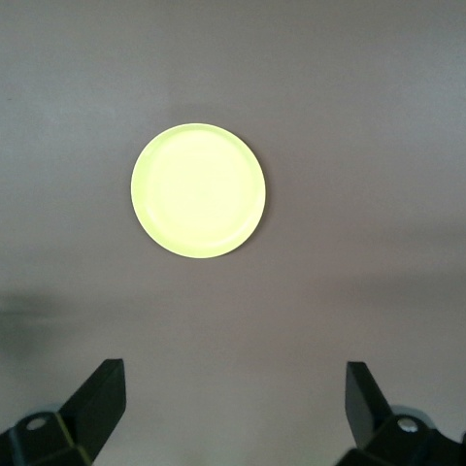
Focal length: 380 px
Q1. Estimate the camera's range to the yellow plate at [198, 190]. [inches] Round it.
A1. Estimated at 21 in.

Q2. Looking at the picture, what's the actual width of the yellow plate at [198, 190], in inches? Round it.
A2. About 7 in.

